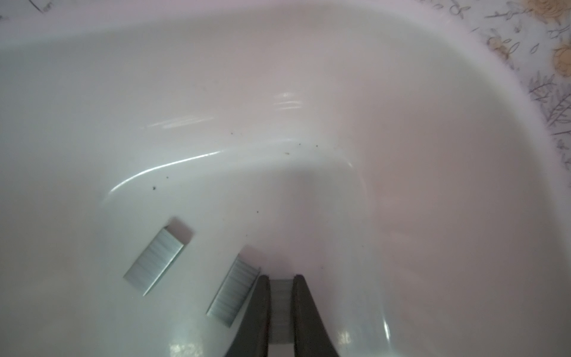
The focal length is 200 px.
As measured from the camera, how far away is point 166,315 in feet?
0.300

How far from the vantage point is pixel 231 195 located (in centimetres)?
9.9

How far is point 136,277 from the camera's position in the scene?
0.291 ft

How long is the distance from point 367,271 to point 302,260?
0.108 feet

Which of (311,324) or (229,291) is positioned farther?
(229,291)

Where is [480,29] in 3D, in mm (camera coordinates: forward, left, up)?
(121, -121, 81)

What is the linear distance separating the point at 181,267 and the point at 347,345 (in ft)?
0.287

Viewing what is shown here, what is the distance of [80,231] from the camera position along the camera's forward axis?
8.7cm

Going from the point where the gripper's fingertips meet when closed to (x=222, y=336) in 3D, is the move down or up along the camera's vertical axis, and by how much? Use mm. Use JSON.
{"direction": "down", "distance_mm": 20}

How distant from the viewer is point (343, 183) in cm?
10.2

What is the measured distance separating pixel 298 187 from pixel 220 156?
0.136 feet

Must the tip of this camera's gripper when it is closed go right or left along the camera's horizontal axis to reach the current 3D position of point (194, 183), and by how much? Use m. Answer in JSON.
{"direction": "left", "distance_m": 0.041}

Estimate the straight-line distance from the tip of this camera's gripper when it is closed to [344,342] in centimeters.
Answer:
4.1

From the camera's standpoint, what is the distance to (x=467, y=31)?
120mm

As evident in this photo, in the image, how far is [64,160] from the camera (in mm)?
70

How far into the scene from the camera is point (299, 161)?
0.335 ft

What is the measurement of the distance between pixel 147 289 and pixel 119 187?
45 mm

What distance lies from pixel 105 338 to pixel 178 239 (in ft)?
0.163

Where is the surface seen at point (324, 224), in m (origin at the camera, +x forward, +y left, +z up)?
(0.101, -0.021, -0.024)

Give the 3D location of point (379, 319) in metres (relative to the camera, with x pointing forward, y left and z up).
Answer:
(0.098, -0.048, -0.067)

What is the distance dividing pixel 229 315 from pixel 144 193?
0.067 meters

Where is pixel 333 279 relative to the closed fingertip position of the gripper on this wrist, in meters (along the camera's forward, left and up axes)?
(0.005, -0.026, 0.001)

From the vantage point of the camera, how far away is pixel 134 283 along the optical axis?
3.48 inches

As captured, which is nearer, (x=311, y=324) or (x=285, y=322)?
(x=311, y=324)
